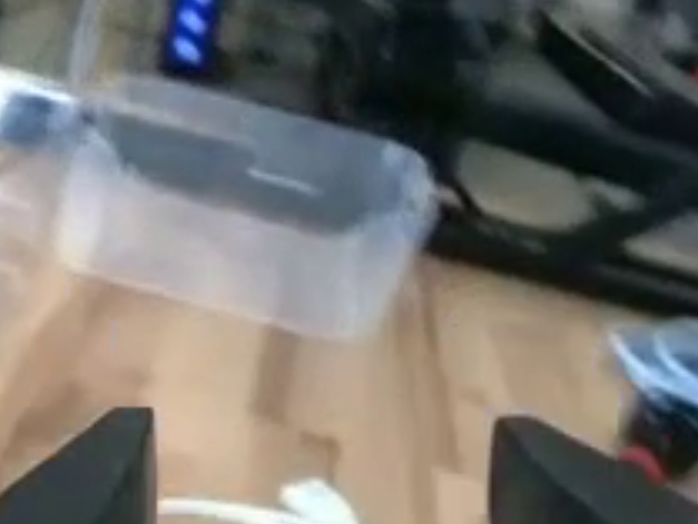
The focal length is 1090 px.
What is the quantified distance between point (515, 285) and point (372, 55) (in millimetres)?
199

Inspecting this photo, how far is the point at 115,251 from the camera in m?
0.511

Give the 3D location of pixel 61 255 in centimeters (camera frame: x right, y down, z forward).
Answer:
(-13.5, -0.3, 49.4)

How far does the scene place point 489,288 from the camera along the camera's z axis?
0.591 meters

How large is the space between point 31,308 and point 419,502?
7.04 inches

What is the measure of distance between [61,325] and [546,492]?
0.371m

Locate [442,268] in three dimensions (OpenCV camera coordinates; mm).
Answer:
(50, 4, 609)

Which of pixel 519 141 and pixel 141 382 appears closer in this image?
pixel 141 382

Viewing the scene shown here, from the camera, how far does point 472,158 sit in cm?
74.9

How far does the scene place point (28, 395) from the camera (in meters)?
0.388

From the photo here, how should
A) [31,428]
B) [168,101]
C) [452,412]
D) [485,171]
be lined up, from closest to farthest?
[31,428] < [452,412] < [168,101] < [485,171]

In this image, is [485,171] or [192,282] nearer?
[192,282]

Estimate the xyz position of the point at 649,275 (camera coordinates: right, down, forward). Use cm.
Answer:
(17.2, 0.8, 65.0)

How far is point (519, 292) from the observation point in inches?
23.69

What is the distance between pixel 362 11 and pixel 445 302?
0.802 feet

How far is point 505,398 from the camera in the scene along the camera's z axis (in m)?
0.478

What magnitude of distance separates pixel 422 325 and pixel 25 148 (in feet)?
0.822

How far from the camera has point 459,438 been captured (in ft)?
1.438

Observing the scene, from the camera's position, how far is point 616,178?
783 mm

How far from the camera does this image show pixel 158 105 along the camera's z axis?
0.566 m

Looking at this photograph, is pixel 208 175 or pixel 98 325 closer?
pixel 98 325

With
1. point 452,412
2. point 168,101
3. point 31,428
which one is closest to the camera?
point 31,428

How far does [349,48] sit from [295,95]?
7.1 centimetres
